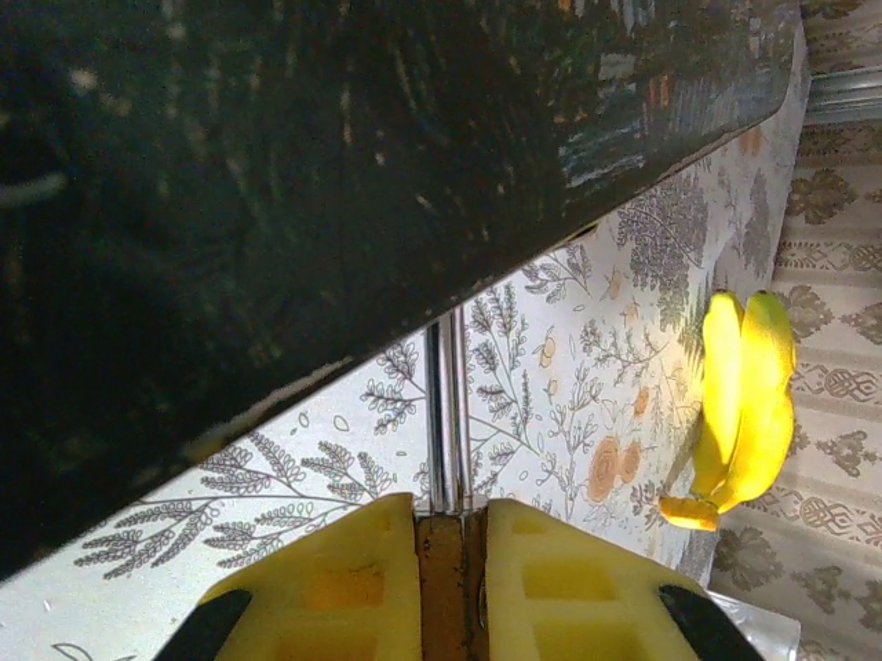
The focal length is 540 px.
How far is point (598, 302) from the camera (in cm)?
27.0
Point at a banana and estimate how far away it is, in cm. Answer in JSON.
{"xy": [721, 329], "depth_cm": 39.1}
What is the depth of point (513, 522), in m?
0.081
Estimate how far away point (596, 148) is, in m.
0.069
